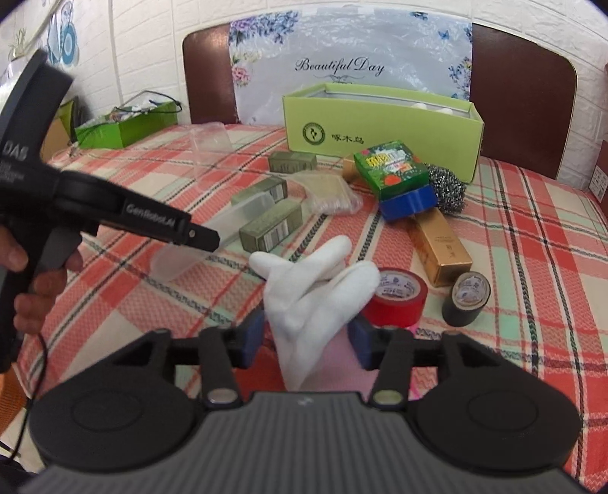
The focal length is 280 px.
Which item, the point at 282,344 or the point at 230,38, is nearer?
the point at 282,344

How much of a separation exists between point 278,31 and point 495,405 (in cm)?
61.1

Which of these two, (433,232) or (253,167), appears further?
(253,167)

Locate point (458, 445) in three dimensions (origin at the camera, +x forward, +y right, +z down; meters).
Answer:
(0.037, 0.028, 0.037)

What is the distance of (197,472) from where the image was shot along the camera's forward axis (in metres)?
0.033

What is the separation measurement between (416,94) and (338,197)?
29.7 centimetres

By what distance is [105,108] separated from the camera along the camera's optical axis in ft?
2.624

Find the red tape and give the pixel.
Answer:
[395, 296]

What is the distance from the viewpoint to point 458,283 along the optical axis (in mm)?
184

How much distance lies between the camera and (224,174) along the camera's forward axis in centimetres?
37.6

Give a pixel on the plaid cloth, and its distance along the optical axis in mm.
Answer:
[532, 228], 258 mm

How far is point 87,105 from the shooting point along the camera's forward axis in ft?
2.742

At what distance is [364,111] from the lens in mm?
333

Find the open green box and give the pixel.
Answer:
(380, 129)

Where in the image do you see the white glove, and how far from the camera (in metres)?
[308, 289], 0.150 metres

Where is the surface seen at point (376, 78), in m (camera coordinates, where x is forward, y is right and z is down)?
(0.430, 0.127, -0.304)

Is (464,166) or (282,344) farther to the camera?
(464,166)

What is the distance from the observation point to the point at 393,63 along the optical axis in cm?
40.0

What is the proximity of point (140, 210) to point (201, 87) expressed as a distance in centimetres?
62.4

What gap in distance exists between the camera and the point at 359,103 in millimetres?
329

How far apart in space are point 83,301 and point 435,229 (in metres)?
0.326
